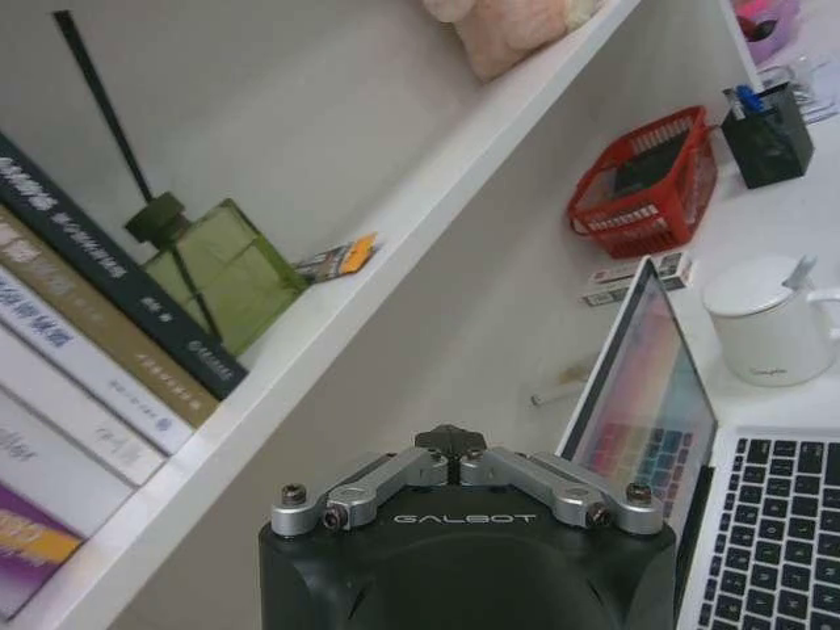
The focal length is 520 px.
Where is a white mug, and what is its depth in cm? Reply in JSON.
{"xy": [777, 335], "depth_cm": 45.7}
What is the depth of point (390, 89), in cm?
65.7
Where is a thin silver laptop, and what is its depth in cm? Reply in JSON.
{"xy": [754, 505], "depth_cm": 41.3}
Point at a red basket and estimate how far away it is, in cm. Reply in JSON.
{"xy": [658, 217], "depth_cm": 73.6}
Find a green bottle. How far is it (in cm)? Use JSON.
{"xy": [214, 263], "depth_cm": 38.0}
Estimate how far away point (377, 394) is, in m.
0.600
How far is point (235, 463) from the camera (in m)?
0.266
